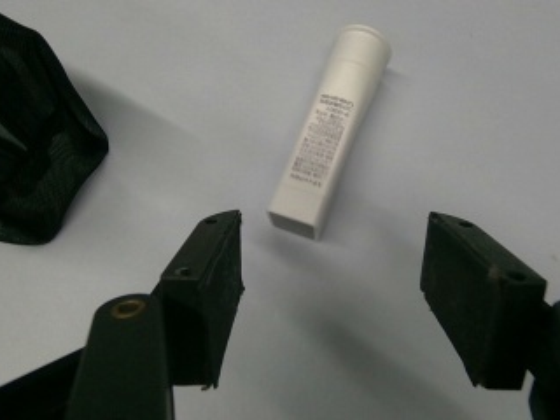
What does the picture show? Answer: A white tube with printed text lies on a pale surface in front of two black gripper jaws, with some black mesh fabric at the left.
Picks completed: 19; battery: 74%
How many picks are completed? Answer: 19 picks are completed.
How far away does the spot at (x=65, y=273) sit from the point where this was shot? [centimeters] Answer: 15.5
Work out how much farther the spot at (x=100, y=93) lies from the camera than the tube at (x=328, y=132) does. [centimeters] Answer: 4.3
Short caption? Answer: White tube between gripper jaws
